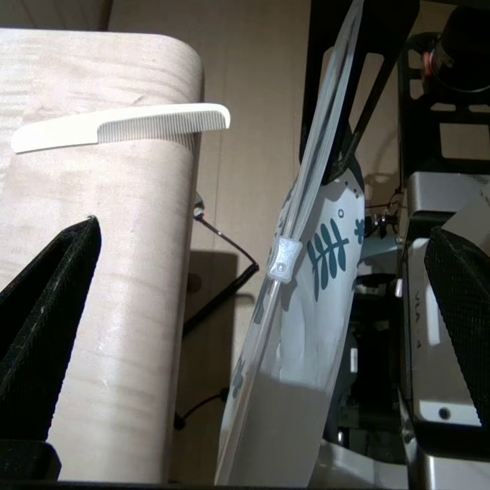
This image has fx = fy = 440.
Query: If the camera rolled a half turn around its lens axis, which side of the image would the comb be on, right or left?
Result: right
Query: Suppose two copies of the comb slid sideways at the same speed in opposite directions. Which way, left or right, is the one that exits the photo first going?
Result: left
